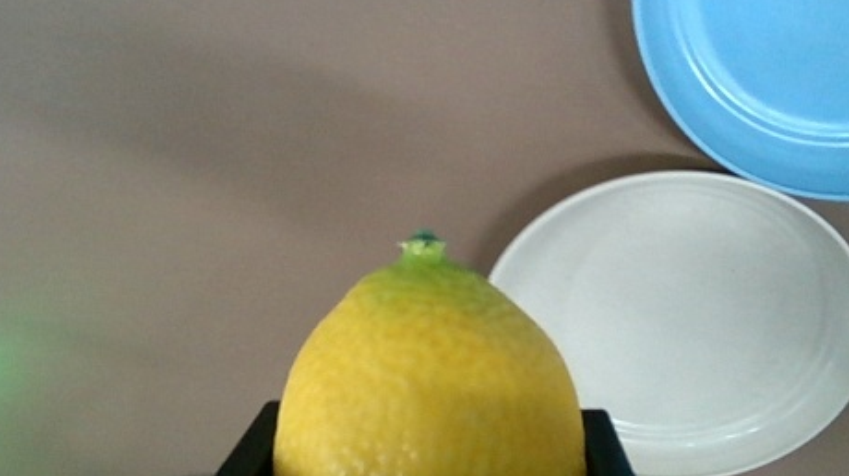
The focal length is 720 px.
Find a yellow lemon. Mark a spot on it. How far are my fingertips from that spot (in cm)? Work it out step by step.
Where the fingertips would meet: pixel (437, 459), depth ≈ 16.4 cm
Yellow lemon: pixel (432, 471), depth ≈ 10.9 cm
Ahead = object depth - fingertip depth = 10.9 - 16.4 = -5.5 cm
Right of the fingertips ≈ 0.3 cm
Down from the fingertips ≈ -1.9 cm
Distance = √(ahead² + right² + down²) = √((-5.5)² + 0.3² + (-1.9)²) = 5.8 cm
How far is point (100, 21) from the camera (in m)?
0.345
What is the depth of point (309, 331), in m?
0.417
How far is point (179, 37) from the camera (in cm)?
34.4
